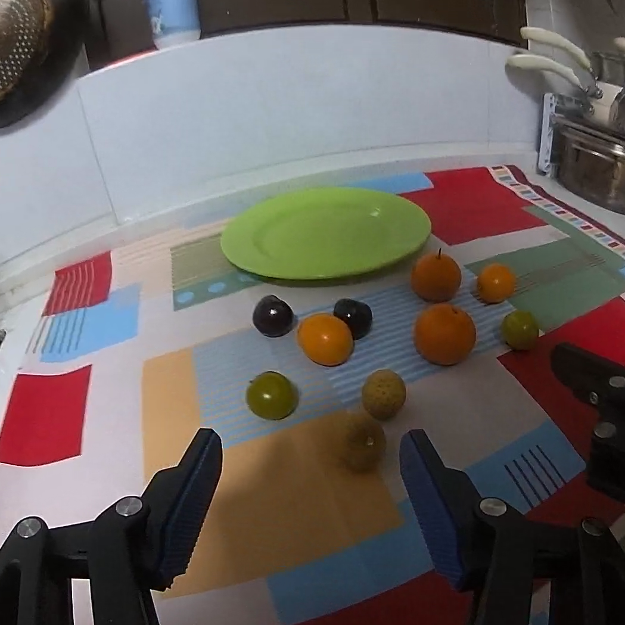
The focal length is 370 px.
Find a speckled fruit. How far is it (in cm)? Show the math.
Pixel: (385, 391)
Edges: (383, 369), (383, 420)
Size in the image = 420 - 369 = 51 px
Physical size: about 2.8 cm
Depth = focal length * physical size / size in the image = 370 * 2.8 / 51 = 20.3 cm
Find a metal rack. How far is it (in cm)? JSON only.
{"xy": [560, 111], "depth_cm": 44.0}
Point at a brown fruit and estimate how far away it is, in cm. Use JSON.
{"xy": [435, 275], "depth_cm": 26.3}
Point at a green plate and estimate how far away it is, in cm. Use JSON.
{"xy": [313, 232], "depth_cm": 38.4}
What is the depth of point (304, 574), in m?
0.14
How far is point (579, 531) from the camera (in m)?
0.06
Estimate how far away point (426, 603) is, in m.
0.12
